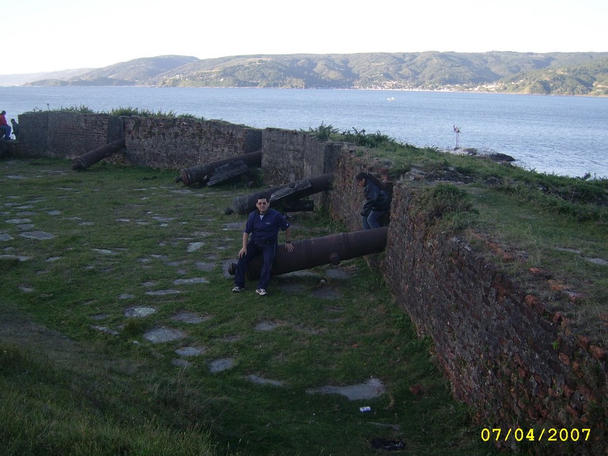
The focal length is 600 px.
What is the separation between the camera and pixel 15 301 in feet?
22.1

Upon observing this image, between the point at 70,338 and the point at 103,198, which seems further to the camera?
the point at 103,198

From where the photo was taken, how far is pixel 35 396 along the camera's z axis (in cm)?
362

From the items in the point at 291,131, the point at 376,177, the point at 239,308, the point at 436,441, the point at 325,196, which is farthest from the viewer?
the point at 291,131

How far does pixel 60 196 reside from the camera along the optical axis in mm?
12941

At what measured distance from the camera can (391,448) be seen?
436cm

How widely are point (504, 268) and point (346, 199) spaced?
6.05 m

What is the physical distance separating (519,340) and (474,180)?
4.87 meters

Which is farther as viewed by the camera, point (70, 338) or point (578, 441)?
point (70, 338)

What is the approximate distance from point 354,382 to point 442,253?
56.1 inches

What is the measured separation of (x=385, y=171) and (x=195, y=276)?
307 cm

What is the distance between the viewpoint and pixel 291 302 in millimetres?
7195

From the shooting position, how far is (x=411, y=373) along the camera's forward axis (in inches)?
216

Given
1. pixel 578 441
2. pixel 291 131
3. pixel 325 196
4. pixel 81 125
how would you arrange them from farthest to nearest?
pixel 81 125 > pixel 291 131 > pixel 325 196 > pixel 578 441

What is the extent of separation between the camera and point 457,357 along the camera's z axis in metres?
4.94

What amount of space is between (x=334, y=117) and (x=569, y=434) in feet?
192

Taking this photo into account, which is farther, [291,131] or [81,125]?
[81,125]

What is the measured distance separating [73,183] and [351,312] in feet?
33.3

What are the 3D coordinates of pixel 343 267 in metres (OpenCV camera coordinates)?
(0.56, 0.58, 8.62)

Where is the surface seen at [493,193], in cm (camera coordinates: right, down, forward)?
(238, -43, 750)

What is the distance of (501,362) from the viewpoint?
4121mm

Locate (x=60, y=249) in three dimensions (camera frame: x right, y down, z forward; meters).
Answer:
(-3.62, 0.31, 8.85)

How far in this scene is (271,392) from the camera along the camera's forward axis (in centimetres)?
516
